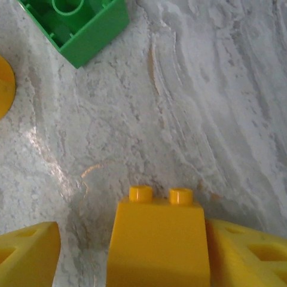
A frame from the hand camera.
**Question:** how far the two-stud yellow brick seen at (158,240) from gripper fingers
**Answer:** about 0.7 in

